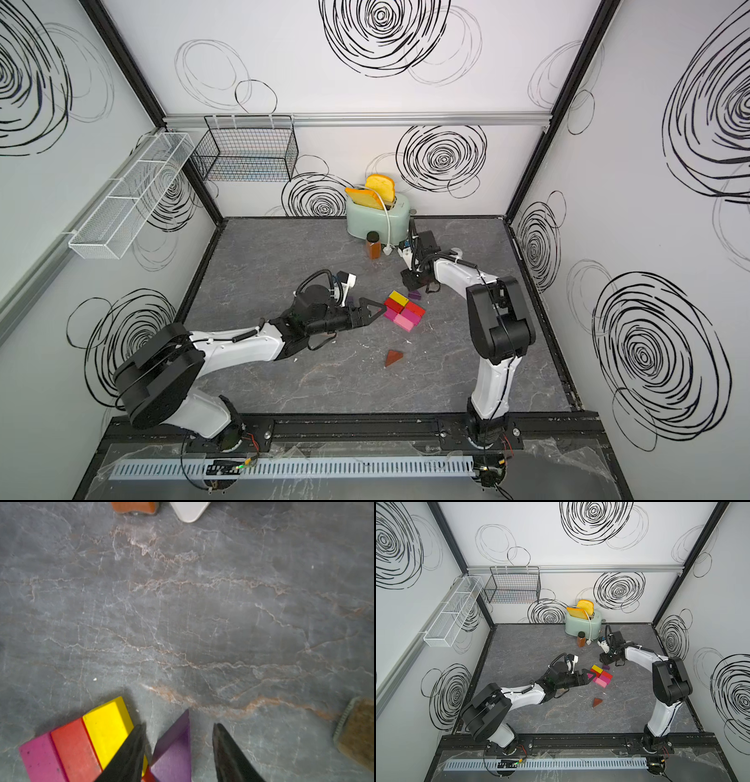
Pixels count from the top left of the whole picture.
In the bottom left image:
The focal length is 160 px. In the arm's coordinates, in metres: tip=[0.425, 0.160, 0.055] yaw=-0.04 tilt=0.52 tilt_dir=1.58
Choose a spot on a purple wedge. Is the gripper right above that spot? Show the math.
Purple wedge: at (174, 753)
Where the gripper would land: (181, 705)
Error right in the image ≈ -0.004 m
Error up in the image ≈ -0.022 m
Image right, in the arm's axes = (cos(yaw), sin(yaw)) = (cos(-0.04), sin(-0.04)) = (0.999, -0.040)
Image up, in the arm's axes = (-sin(yaw), cos(yaw)) = (0.040, 0.999)
Move = error right × image right + error up × image up = -0.004 × (0.999, -0.040) + (-0.022) × (0.040, 0.999) = (-0.005, -0.022) m
Goal = tip + move = (0.425, 0.160) + (-0.005, -0.022) = (0.420, 0.138) m
Distance to move = √((-0.005)² + (-0.022)²) = 0.023 m
Lined up (within 0.02 m)? 0.023 ≥ 0.02, so no
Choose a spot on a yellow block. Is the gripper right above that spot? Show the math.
Yellow block: at (106, 731)
Where the gripper would land: (181, 705)
Error right in the image ≈ -0.059 m
Error up in the image ≈ -0.015 m
Image right, in the arm's axes = (cos(yaw), sin(yaw)) = (cos(-0.04), sin(-0.04)) = (0.999, -0.040)
Image up, in the arm's axes = (-sin(yaw), cos(yaw)) = (0.040, 0.999)
Move = error right × image right + error up × image up = -0.059 × (0.999, -0.040) + (-0.015) × (0.040, 0.999) = (-0.060, -0.013) m
Goal = tip + move = (0.425, 0.160) + (-0.060, -0.013) = (0.365, 0.147) m
Distance to move = √((-0.060)² + (-0.013)²) = 0.061 m
Lined up (within 0.02 m)? 0.061 ≥ 0.02, so no
